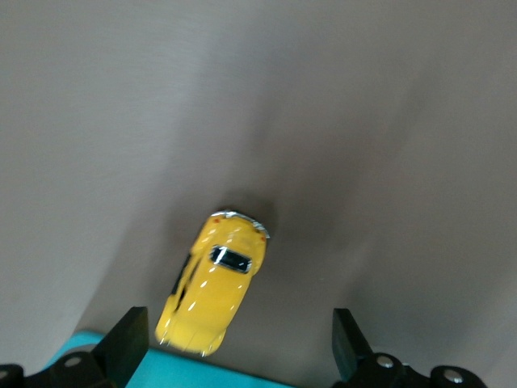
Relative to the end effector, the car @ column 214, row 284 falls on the left.
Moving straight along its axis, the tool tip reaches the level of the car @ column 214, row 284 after 1.0in.
